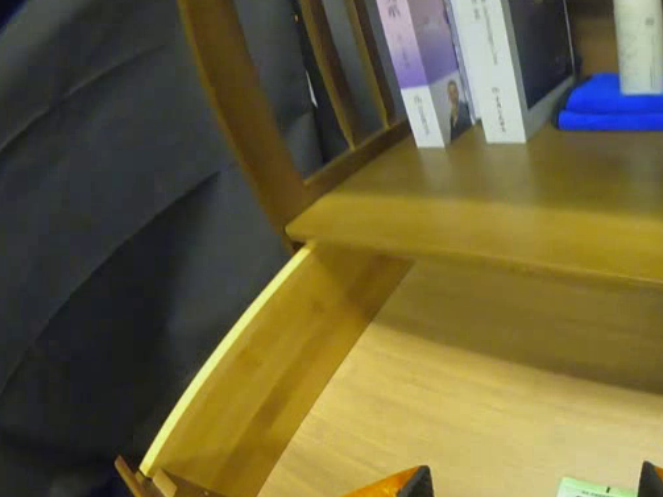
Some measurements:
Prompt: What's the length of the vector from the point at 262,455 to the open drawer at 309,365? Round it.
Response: 4 inches

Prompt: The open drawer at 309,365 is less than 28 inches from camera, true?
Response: Yes

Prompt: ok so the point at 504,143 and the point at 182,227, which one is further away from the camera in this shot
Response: The point at 182,227

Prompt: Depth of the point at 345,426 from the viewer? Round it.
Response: 12 inches

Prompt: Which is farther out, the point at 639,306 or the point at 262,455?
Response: The point at 262,455

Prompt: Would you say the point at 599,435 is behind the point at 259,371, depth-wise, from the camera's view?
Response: No

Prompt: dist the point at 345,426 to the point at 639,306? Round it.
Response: 10 inches

